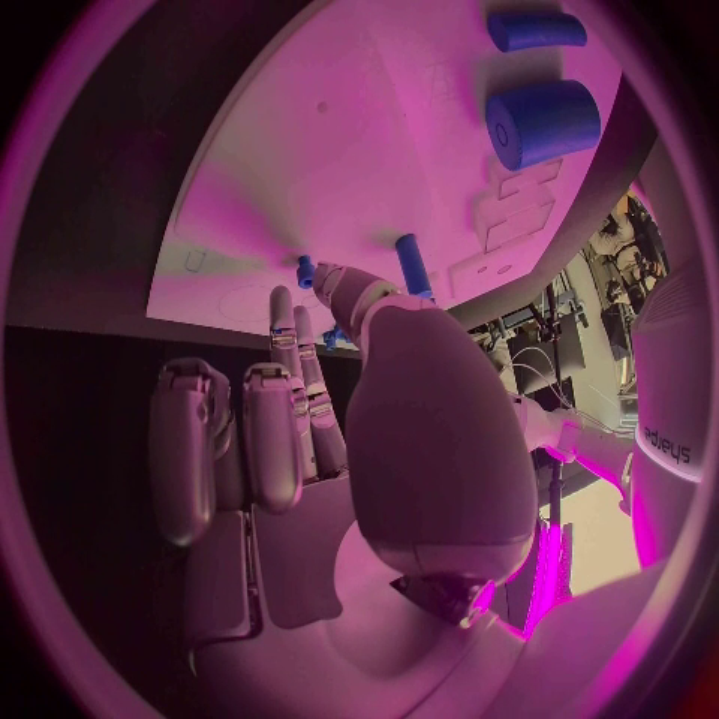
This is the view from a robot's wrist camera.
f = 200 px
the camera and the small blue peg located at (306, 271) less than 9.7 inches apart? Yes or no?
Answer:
Yes
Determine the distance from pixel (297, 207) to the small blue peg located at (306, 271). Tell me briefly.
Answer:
1.3 inches
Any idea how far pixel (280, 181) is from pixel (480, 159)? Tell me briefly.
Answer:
The distance is about 4.7 inches.
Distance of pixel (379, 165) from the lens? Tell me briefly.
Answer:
Roughly 3.5 inches from the viewpoint.
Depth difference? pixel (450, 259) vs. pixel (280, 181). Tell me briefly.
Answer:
It's 4.4 inches deeper.
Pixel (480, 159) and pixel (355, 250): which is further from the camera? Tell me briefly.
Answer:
Pixel (355, 250) is the more distant one.
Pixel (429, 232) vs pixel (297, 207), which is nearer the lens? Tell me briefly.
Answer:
Should be pixel (297, 207).
